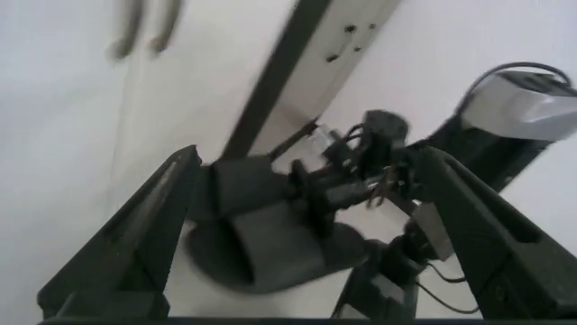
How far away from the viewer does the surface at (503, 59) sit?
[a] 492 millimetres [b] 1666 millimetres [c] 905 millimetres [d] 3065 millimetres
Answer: [c]
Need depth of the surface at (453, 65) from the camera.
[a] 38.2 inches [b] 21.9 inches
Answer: [a]
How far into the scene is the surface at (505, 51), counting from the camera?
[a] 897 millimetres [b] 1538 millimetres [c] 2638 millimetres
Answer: [a]
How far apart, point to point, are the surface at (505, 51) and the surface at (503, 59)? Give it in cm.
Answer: 2.4 centimetres
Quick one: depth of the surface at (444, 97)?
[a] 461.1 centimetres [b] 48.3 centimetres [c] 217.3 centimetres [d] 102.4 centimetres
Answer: [d]
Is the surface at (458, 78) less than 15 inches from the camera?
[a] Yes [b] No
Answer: [b]
